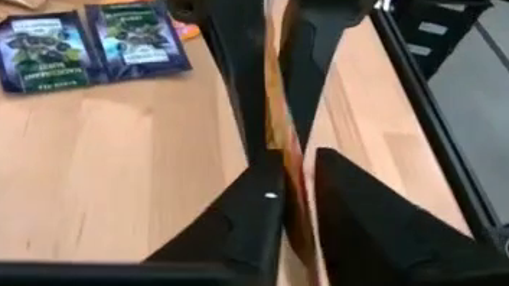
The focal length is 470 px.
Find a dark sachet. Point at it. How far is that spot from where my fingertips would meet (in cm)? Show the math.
Where the fingertips would meet: pixel (292, 165), depth ≈ 11.0 cm
Dark sachet: pixel (140, 49), depth ≈ 35.5 cm
Forward = object depth − fingertip depth = 35.5 − 11.0 = 24.5 cm
Right of the fingertips ≈ -9.3 cm
Down from the fingertips ≈ -4.5 cm
Total distance = √(forward² + right² + down²) = √(24.5² + (-9.3)² + (-4.5)²) = 26.6 cm
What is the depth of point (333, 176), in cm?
8.6
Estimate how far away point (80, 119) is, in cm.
30.0
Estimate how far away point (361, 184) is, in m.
0.08
